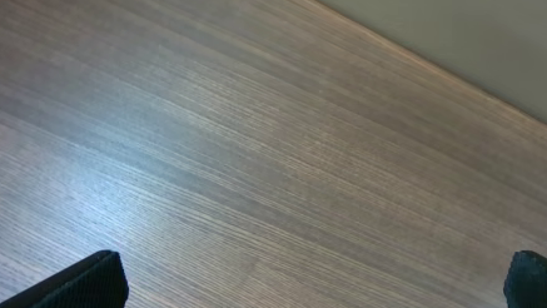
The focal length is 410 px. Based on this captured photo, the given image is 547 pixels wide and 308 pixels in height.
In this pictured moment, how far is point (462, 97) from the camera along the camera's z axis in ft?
1.469

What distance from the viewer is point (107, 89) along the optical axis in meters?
0.415

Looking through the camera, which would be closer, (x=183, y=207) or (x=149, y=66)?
(x=183, y=207)

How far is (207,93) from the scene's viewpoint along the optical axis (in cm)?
42.3

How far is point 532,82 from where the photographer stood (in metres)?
0.407

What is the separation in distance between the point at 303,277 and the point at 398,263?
0.305 feet

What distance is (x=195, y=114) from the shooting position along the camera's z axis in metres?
0.415

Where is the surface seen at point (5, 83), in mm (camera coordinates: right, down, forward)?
(-251, -68, 408)

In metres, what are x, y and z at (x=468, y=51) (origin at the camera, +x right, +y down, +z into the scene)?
(0.214, -0.111, 0.418)

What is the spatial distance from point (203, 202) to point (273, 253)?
0.080 meters

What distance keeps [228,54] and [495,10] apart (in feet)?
0.891

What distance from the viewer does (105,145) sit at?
15.66 inches

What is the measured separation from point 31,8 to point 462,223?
0.494 m

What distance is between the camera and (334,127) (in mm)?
423

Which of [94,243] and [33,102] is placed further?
[33,102]

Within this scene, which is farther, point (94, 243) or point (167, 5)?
point (167, 5)

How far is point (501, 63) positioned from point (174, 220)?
1.211ft

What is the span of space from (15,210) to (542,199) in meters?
0.516

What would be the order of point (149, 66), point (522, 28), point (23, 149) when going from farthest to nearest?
1. point (149, 66)
2. point (23, 149)
3. point (522, 28)

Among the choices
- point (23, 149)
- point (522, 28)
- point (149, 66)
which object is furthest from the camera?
point (149, 66)

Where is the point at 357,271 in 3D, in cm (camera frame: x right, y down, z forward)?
(7.9, 10.9, 38.1)

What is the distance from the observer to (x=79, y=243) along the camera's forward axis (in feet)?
1.215

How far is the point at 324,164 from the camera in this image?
41.0 centimetres
